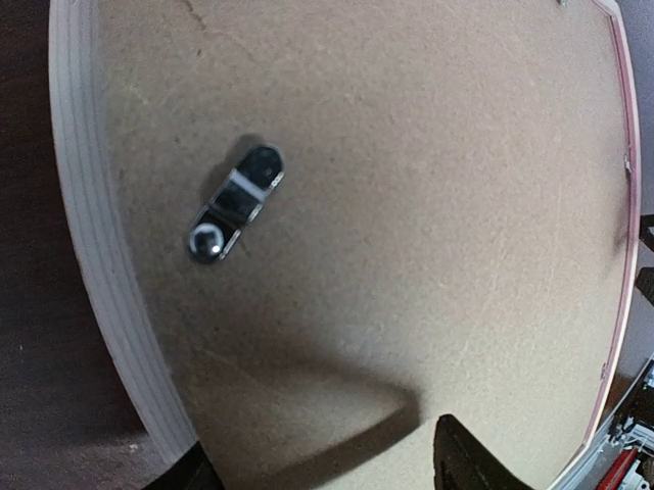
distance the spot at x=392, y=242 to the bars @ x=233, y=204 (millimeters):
39
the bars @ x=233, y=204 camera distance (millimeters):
62
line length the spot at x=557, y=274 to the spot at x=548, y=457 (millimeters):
177
